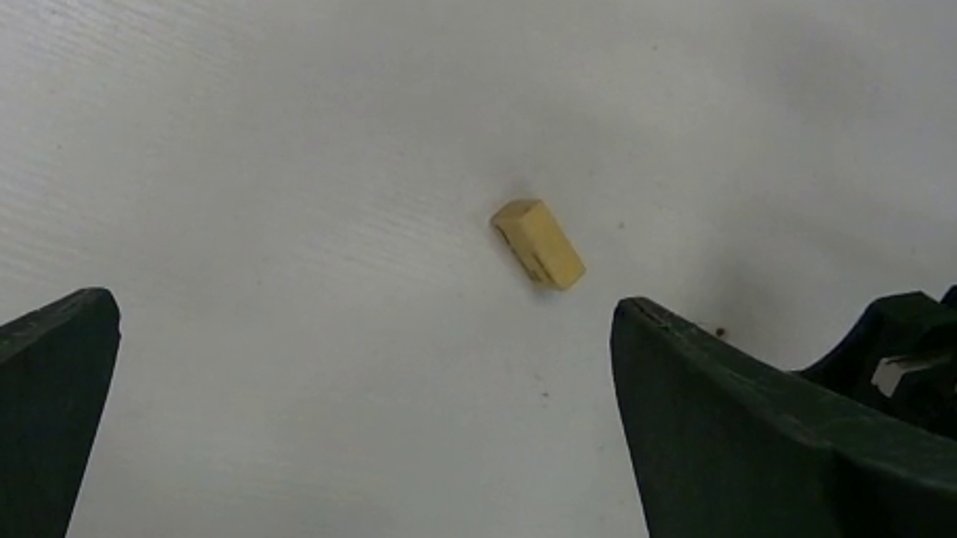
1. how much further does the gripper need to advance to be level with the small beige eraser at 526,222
I'd say 3.8 inches.
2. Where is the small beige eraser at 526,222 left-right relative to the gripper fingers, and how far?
I'd say 2.1 inches to the right.
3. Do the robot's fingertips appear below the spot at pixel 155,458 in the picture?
No.
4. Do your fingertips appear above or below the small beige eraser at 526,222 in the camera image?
The fingertips appear below the small beige eraser at 526,222 in the camera image.
